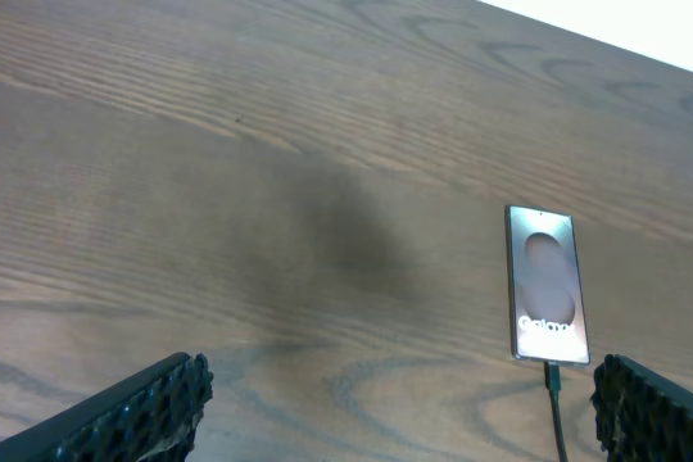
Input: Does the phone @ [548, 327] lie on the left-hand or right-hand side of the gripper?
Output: right
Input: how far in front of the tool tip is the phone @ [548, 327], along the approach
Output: 247 mm
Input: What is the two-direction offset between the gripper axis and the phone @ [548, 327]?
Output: right 140 mm and down 185 mm
